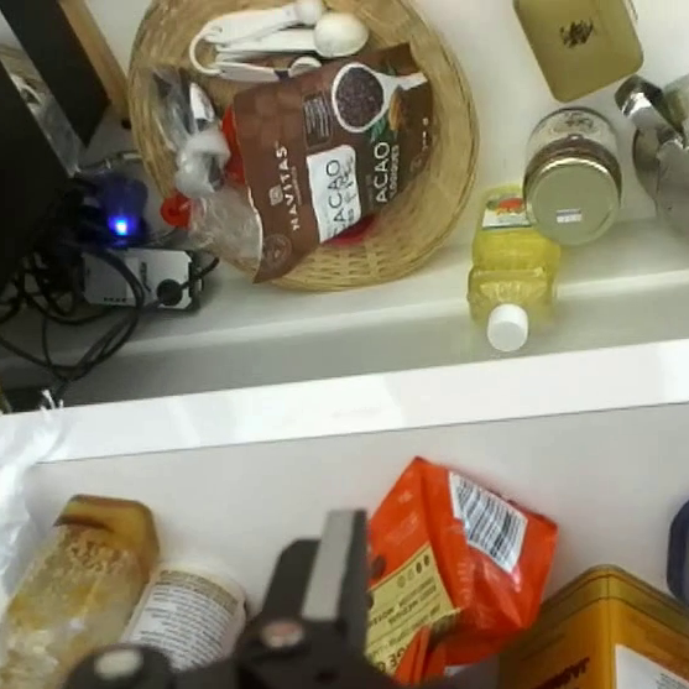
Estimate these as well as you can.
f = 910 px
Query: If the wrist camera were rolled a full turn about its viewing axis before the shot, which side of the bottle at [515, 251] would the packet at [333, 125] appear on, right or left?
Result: left
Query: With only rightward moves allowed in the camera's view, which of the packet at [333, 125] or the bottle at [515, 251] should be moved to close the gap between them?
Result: the packet
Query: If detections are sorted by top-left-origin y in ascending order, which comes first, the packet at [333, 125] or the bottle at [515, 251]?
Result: the packet
